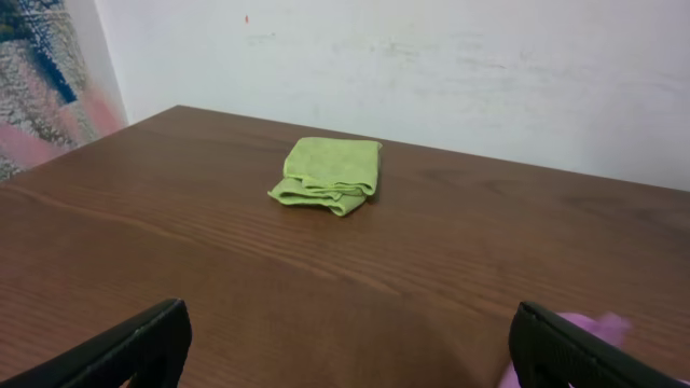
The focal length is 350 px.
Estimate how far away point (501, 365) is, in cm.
27.0
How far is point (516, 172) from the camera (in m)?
0.551
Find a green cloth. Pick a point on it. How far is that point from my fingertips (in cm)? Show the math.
Where the fingertips would meet: pixel (344, 318), depth ≈ 9.5 cm
Green cloth: pixel (331, 165), depth ≈ 45.1 cm
Ahead = object depth - fingertip depth = 45.1 - 9.5 = 35.6 cm
Right of the fingertips ≈ -2.0 cm
Down from the fingertips ≈ -7.1 cm
Distance = √(ahead² + right² + down²) = √(35.6² + (-2.0)² + (-7.1)²) = 36.4 cm
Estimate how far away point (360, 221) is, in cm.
41.8
